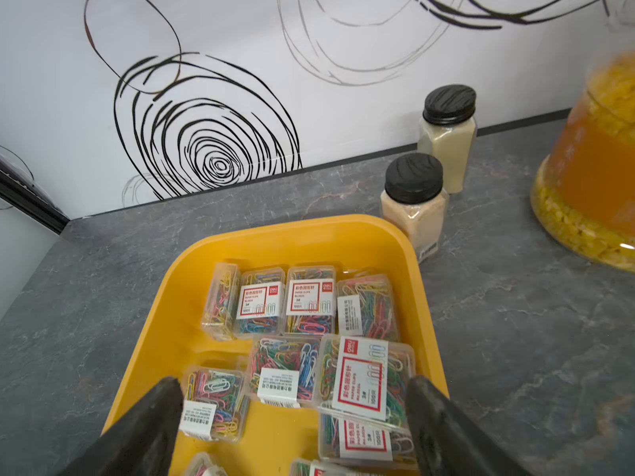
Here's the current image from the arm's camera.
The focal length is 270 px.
how much farther the spot at pixel x=33, y=190 is than the spot at pixel x=466, y=154: 23.7 cm
the spot at pixel x=517, y=415 camera range: 20.8 cm
sensor-to-spot at pixel x=88, y=17 distance: 30.5 cm
distance from the spot at pixel x=88, y=17 to the spot at pixel x=25, y=68: 14.9 cm
the spot at pixel x=26, y=292 depth estimate: 43.1 cm
which nearer the spot at pixel x=25, y=68 or the spot at pixel x=578, y=194: the spot at pixel x=578, y=194
